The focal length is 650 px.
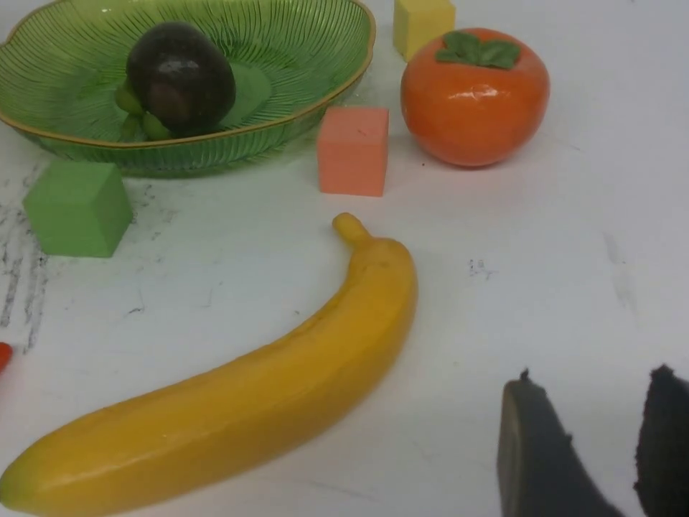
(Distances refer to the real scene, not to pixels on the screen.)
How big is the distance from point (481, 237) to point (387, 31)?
24.9cm

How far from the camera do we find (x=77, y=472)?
20.9cm

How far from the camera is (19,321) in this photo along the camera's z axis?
11.73 inches

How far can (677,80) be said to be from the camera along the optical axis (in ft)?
1.414

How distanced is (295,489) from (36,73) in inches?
13.53

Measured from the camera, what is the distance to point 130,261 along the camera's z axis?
32.5 centimetres

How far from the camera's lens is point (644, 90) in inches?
16.73

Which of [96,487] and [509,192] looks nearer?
[96,487]

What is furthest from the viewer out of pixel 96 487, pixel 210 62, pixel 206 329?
pixel 210 62

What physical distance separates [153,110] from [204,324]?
0.477ft

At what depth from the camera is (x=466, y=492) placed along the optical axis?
228 millimetres

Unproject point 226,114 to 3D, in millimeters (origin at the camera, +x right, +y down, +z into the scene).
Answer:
(-72, -88, 399)

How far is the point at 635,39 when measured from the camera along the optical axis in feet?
1.568

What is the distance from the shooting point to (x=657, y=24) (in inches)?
19.47

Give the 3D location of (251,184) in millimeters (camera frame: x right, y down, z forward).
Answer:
(-53, -42, 369)

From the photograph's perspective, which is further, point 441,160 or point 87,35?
point 87,35

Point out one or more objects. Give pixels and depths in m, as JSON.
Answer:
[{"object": "table", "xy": [586, 250], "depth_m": 0.317}, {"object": "banana", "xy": [242, 387], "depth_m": 0.224}]

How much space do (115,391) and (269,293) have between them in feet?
0.261
